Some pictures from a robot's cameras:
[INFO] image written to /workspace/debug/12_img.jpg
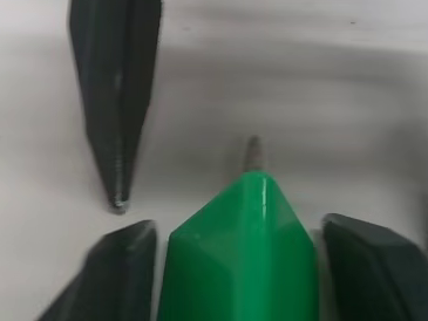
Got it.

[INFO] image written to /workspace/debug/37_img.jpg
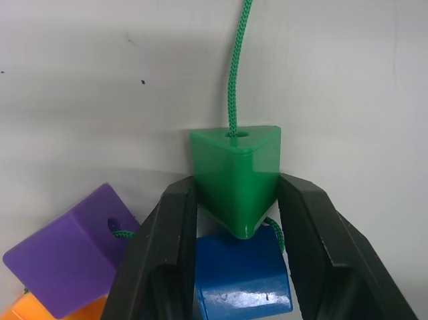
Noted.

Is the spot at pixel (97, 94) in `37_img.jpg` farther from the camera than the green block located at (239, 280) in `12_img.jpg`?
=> Yes.
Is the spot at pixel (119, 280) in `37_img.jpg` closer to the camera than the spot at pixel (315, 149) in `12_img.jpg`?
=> Yes.
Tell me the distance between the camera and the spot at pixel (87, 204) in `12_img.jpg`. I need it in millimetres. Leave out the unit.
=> 102
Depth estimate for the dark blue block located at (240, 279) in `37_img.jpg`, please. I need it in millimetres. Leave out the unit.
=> 87
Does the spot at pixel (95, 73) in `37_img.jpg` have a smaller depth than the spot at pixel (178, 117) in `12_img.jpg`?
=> Yes.
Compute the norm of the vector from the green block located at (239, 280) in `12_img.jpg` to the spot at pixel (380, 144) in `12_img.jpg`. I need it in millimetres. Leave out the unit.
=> 62
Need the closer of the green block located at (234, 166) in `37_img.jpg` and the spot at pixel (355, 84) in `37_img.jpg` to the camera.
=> green block located at (234, 166) in `37_img.jpg`
